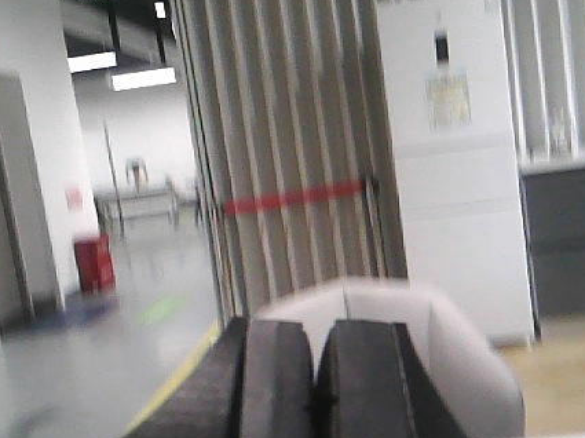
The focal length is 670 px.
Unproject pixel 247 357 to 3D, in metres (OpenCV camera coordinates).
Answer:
(-0.007, 0.020, 0.100)

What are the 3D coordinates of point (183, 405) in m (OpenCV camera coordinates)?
(-0.014, 0.023, 0.086)

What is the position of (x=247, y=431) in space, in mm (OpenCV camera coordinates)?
(-6, 26, 85)

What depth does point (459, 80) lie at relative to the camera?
2.946 metres

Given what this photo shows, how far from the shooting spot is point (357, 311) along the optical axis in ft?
3.937

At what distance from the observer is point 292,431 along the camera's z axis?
0.280 feet

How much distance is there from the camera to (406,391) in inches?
3.65

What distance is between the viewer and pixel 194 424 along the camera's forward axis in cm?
8.2

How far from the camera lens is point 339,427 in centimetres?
8.4

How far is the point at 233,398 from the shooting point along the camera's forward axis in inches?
3.52

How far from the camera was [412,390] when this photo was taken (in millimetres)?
93

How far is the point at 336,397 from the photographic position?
0.090m
